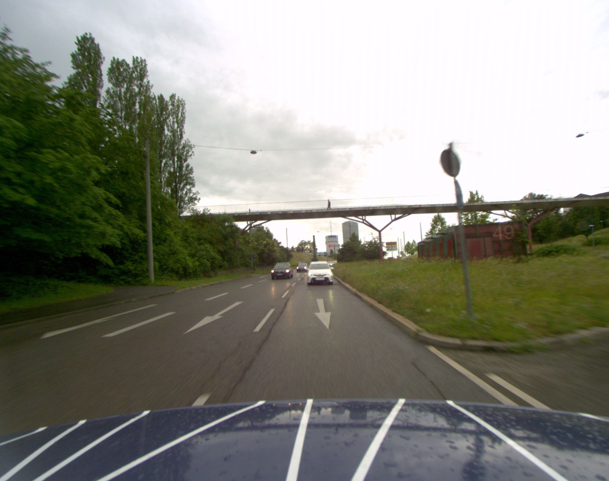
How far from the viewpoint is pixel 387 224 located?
36.9m

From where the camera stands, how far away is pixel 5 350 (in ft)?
19.1

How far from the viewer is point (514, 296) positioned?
7.81 metres

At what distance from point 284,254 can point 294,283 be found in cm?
4441

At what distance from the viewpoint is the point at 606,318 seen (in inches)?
218

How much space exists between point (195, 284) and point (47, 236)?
9.95 meters

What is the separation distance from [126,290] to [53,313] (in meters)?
7.45

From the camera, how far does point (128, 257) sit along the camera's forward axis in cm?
2117

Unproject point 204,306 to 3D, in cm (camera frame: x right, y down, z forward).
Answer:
(-403, 266, 1087)

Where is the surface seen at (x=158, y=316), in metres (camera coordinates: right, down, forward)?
(-4.90, 2.58, 9.12)

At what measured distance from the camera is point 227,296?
13.9 metres

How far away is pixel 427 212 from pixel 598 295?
1300 inches

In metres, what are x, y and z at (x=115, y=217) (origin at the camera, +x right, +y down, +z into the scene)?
(-9.42, -1.12, 13.97)

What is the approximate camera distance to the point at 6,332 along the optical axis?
23.2 ft

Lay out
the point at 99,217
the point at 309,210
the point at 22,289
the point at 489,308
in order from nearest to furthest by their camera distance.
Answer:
1. the point at 489,308
2. the point at 99,217
3. the point at 22,289
4. the point at 309,210

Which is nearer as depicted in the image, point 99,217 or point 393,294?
point 393,294

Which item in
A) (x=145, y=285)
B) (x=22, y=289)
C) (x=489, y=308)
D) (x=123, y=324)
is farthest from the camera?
(x=145, y=285)

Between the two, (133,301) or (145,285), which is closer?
(133,301)

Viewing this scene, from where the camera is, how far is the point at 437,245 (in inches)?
845

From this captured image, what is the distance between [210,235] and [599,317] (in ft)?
96.4

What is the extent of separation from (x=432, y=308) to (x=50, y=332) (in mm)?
10385

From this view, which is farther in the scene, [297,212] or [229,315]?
[297,212]

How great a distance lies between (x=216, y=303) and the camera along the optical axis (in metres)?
11.5
